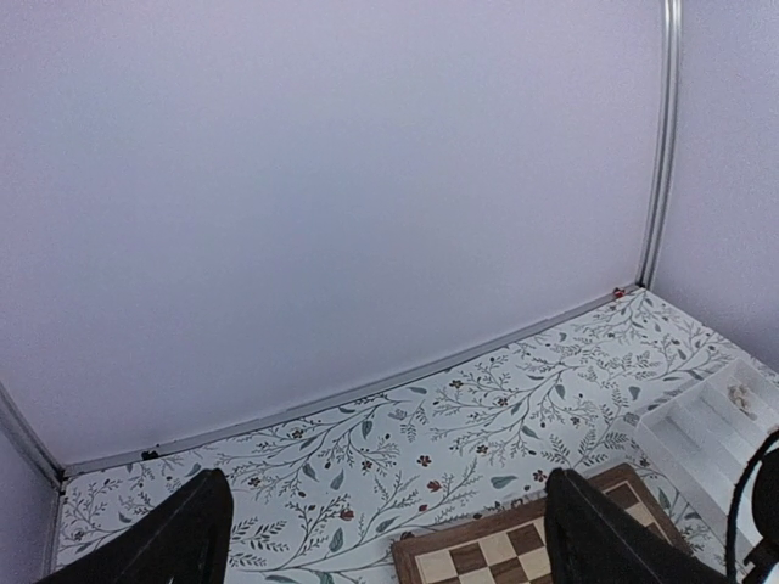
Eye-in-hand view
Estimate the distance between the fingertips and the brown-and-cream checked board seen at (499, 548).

Around 34.1 cm.

